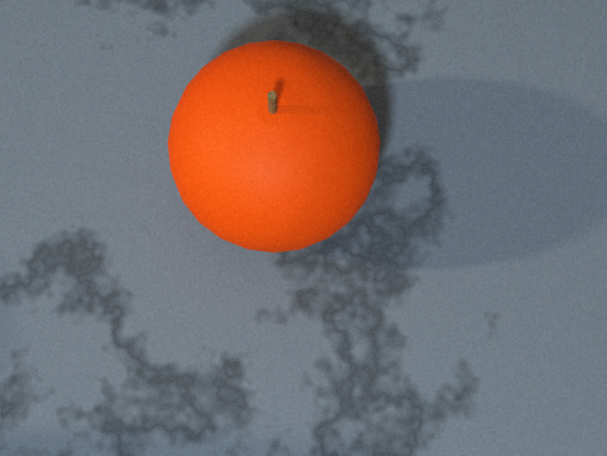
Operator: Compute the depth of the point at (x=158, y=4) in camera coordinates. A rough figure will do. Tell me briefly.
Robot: It's about 16 in away.
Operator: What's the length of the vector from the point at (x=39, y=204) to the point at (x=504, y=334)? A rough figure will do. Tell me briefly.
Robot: My estimate is 6 in.
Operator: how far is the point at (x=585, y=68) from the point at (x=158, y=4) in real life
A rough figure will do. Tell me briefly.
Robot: Around 6 in.
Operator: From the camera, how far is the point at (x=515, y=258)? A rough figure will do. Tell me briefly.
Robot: Maybe 15 in.
